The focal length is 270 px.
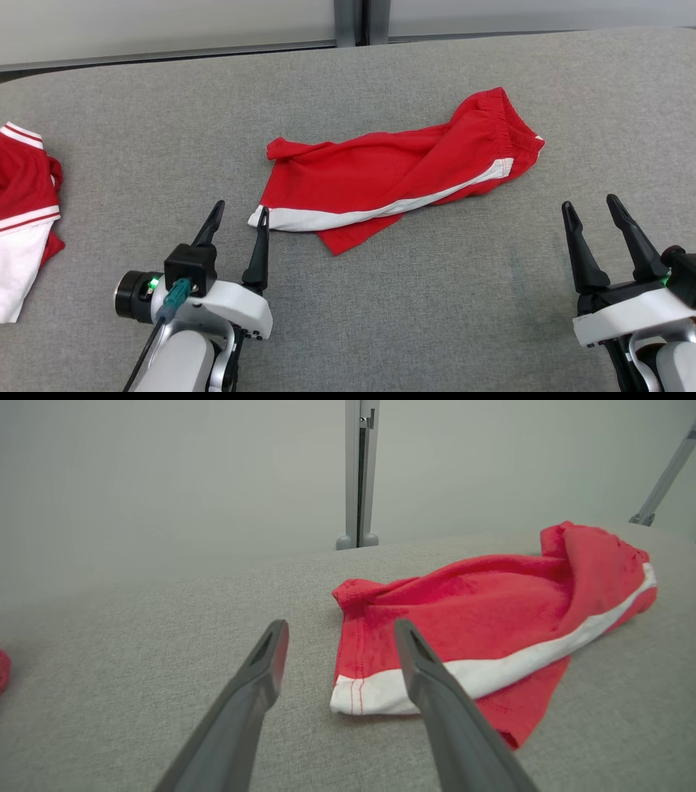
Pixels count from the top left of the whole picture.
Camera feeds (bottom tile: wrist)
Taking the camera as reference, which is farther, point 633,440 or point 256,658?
point 633,440

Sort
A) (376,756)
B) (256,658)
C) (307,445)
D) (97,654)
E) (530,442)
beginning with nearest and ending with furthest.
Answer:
(256,658) → (376,756) → (97,654) → (307,445) → (530,442)

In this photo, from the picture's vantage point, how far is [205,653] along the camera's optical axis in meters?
0.207

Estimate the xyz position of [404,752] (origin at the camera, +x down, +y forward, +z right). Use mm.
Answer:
(82, 150, 31)

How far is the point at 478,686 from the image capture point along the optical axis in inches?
6.06

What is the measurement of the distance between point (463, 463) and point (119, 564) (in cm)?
83.1

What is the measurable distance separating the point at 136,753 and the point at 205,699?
0.044 metres

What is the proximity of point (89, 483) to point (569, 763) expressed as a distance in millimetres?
769

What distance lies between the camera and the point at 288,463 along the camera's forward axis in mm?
548

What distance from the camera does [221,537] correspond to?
603 mm

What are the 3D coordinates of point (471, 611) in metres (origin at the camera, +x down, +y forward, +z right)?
(0.002, 0.181, 0.083)

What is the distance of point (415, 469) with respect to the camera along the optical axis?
620 mm

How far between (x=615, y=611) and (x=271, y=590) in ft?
0.957

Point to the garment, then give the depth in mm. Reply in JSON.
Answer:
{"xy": [488, 617], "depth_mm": 178}

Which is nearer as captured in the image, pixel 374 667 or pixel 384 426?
pixel 374 667

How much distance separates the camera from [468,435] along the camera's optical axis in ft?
1.971

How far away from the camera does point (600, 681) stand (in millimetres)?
188

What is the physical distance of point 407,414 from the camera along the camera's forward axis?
546 millimetres
